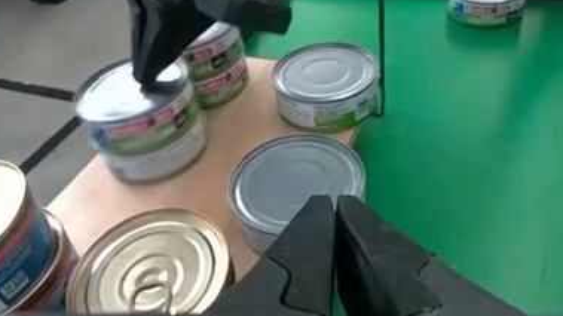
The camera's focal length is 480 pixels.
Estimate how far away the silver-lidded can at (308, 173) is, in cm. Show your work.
Physical size ≈ 8.6 cm
Opposite edges: (235, 212), (352, 150)
Apparent size = √((352 − 235)² + (212 − 150)²) = 132 px
Depth = focal length × physical size / apparent size = 480 × 8.6 / 132 = 31.3 cm
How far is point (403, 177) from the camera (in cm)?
39.2
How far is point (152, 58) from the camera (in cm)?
34.4
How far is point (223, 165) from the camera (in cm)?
37.2
